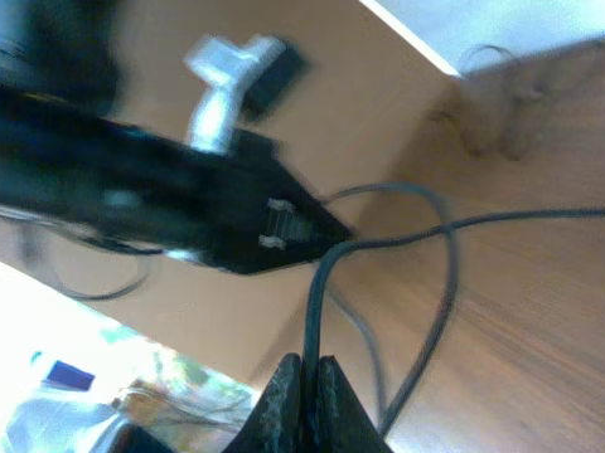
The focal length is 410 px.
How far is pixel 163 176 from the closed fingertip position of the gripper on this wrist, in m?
0.129

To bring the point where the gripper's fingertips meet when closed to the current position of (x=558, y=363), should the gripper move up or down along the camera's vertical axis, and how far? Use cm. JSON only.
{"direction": "down", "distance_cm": 8.4}

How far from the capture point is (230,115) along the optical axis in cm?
21.9

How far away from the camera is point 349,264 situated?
0.803 metres

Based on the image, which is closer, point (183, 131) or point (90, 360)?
point (183, 131)

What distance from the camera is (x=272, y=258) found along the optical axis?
0.223 metres

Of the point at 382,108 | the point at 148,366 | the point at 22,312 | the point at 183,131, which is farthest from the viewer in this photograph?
the point at 148,366

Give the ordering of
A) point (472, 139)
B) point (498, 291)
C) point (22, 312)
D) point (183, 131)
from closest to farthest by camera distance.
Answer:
1. point (498, 291)
2. point (472, 139)
3. point (183, 131)
4. point (22, 312)

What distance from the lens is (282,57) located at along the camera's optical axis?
0.735ft

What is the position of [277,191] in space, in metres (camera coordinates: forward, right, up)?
(0.219, -0.013, 0.018)

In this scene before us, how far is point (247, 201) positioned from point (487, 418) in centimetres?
32.3

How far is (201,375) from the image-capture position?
2.598 meters

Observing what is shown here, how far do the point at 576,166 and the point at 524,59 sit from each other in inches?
12.08

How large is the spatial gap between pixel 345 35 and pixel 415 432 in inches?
28.12

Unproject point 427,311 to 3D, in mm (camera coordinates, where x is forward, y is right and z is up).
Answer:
(530, 164, -111)

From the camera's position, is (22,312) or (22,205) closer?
(22,205)

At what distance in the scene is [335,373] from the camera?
3.18 inches

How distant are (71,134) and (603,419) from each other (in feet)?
1.273

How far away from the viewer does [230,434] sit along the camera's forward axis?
2.546 metres

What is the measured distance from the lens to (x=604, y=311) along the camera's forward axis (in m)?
0.334

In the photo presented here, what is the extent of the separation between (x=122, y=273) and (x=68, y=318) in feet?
5.922

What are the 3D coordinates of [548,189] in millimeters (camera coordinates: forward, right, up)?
(462, 285, 43)

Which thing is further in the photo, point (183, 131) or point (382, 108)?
point (382, 108)

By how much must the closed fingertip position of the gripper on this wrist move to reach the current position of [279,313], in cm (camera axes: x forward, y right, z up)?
(81.5, -5.4, -15.9)

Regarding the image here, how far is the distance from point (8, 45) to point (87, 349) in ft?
8.548

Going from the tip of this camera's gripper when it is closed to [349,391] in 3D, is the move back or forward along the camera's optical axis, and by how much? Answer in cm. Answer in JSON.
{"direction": "back", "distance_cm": 2.2}

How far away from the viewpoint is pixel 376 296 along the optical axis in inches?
25.86
